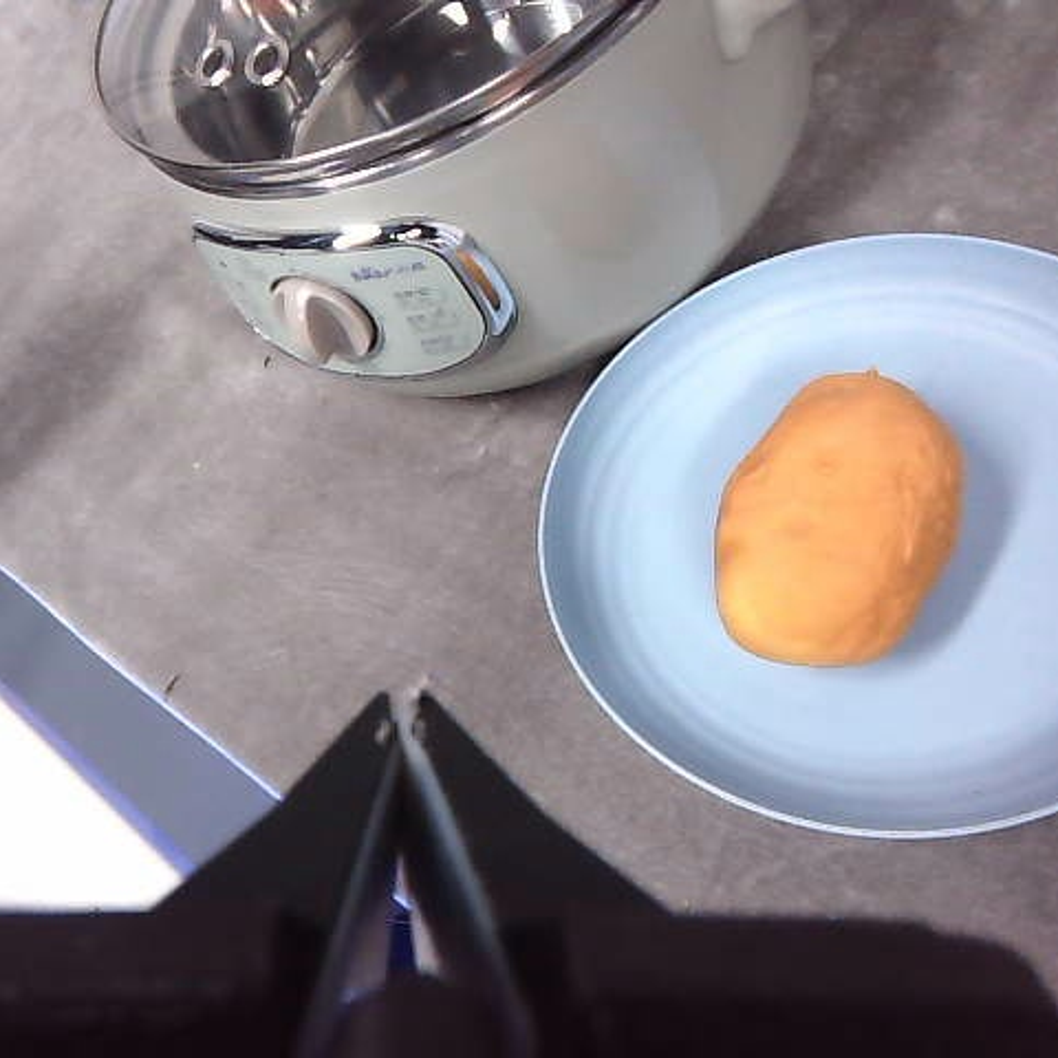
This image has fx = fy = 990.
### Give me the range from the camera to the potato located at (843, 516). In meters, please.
0.269 meters

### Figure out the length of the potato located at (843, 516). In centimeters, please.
8.8 centimeters

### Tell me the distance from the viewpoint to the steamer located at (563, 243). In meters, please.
0.321 meters

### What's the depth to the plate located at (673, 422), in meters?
0.361 meters

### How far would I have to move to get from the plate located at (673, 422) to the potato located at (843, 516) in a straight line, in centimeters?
10.0 centimeters

